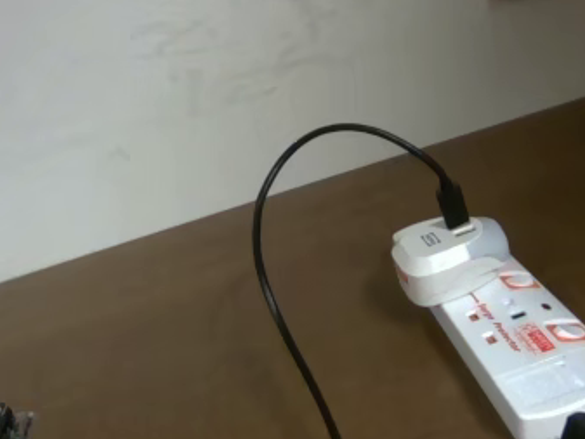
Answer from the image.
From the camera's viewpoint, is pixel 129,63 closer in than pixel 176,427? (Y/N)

N

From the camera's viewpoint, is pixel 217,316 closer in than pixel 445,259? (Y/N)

N

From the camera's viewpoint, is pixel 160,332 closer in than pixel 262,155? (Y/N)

Y

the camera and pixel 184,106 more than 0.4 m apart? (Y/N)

Y

